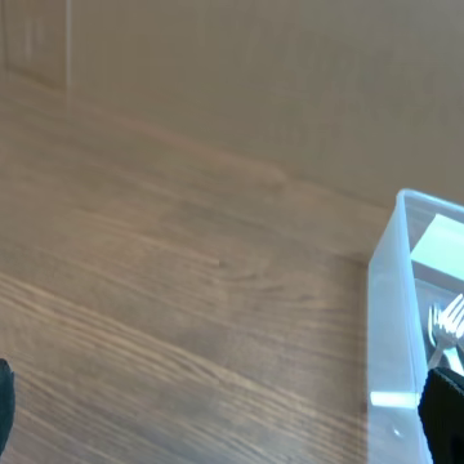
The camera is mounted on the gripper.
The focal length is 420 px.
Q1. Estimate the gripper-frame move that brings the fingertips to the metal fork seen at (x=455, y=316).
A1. right: 10.1 in, down: 8.3 in, forward: 11.8 in

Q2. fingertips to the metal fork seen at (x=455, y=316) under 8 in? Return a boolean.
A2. false

